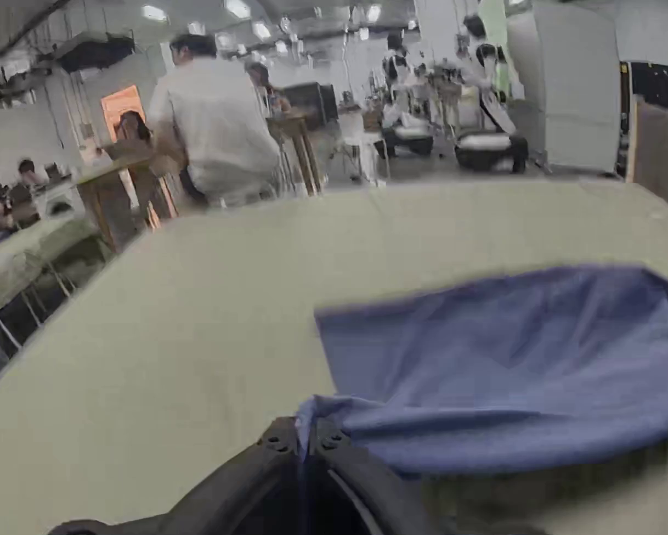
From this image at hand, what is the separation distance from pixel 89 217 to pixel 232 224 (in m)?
1.37

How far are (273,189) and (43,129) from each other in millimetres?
7356

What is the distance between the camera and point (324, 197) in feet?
3.22

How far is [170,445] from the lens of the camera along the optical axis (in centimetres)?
28.0

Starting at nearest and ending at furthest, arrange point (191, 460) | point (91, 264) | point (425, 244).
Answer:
point (191, 460) < point (425, 244) < point (91, 264)

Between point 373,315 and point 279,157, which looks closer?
point 373,315

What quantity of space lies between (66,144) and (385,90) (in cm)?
684.4

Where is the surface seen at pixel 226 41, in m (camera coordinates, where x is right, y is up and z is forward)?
(-2.544, 5.876, 6.375)

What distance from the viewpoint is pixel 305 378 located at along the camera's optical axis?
357 mm

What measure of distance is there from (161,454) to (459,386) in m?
0.33

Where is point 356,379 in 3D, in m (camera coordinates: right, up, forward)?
(0.028, -0.128, 0.345)

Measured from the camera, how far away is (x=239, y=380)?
1.192ft

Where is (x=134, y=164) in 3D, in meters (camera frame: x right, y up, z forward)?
(-1.280, 0.699, 1.693)

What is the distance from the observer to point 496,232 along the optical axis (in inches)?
24.82

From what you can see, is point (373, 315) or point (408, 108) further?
point (408, 108)

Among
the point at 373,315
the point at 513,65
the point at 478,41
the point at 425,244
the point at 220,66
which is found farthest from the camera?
the point at 513,65

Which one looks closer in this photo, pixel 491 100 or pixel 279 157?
pixel 279 157

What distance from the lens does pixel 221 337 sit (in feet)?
1.45

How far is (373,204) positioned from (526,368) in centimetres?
65.0

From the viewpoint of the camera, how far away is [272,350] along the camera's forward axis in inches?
15.98

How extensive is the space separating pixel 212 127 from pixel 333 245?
877 millimetres

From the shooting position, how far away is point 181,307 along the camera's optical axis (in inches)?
20.94

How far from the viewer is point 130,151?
193.4 cm
